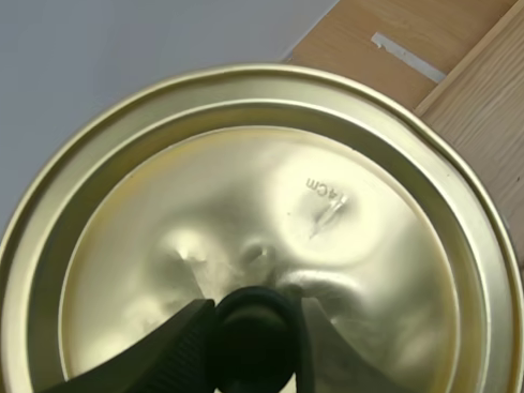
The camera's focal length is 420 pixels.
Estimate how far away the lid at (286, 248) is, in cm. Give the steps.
Actual size ≈ 16.3 cm
Edges: (10, 223), (517, 270)
Size in pixels = √((517 − 10)² + (270 − 223)²) = 509 px
Distance = focal length × actual size ÷ size in pixels = 420 × 16.3 ÷ 509 = 13.4 cm
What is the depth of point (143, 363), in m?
0.083
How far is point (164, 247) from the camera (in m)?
0.142
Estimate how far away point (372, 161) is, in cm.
14.3
